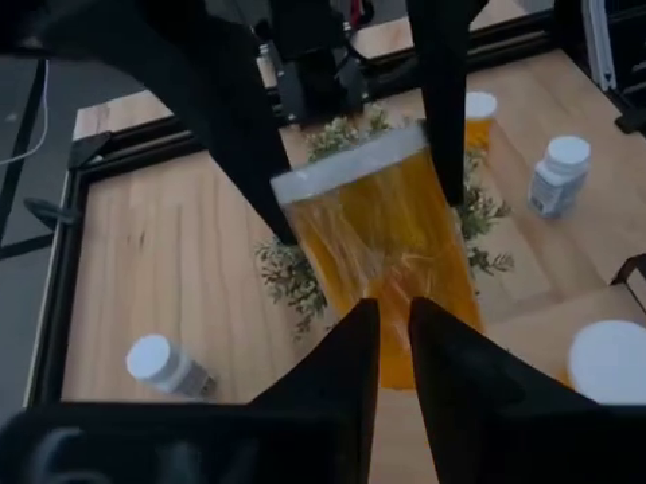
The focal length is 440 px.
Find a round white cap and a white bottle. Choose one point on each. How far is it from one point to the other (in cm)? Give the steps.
Round white cap: pixel (623, 365), depth ≈ 19.7 cm
White bottle: pixel (564, 167), depth ≈ 43.6 cm
Offset across the image ≈ 15.8 cm
Depth offset = 43.6 - 19.7 = 23.9 cm
Total distance = √(offset across the image² + depth offset²) = √(15.8² + 23.9²) = 28.7 cm
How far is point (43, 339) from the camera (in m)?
0.47
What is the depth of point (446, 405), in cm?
8.0
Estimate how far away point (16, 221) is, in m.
1.87
